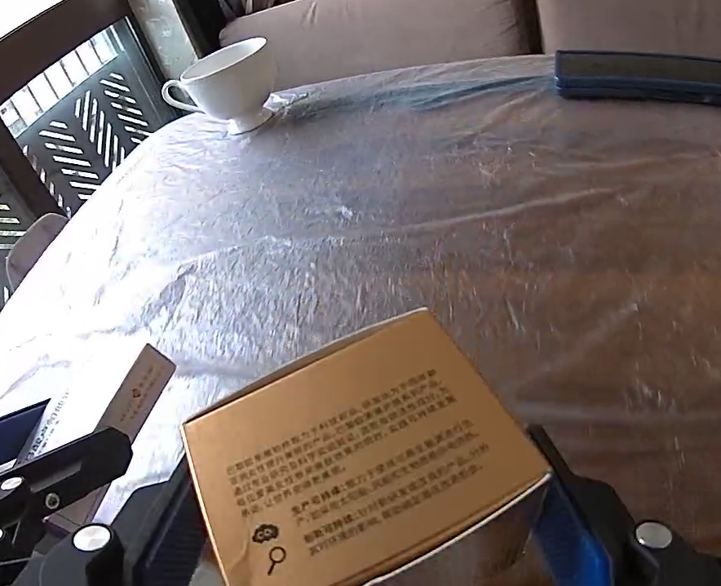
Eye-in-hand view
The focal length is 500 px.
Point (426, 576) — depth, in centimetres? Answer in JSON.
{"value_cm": 7.6}

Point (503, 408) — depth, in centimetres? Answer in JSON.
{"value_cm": 8.2}

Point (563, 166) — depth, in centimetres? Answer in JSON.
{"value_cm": 27.6}

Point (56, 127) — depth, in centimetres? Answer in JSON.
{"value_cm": 125.5}

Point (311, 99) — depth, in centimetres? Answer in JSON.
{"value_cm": 45.1}

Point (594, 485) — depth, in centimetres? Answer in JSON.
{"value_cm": 8.3}

